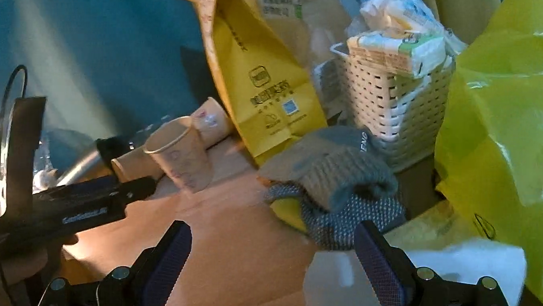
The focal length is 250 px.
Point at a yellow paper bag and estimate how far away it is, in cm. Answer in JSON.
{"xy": [268, 96], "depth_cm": 24.2}
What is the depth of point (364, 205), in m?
0.176
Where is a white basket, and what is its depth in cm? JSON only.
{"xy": [403, 110], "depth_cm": 18.9}
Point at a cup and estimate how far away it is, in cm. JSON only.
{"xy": [177, 147], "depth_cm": 27.6}
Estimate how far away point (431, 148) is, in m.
0.225
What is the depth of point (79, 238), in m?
0.305
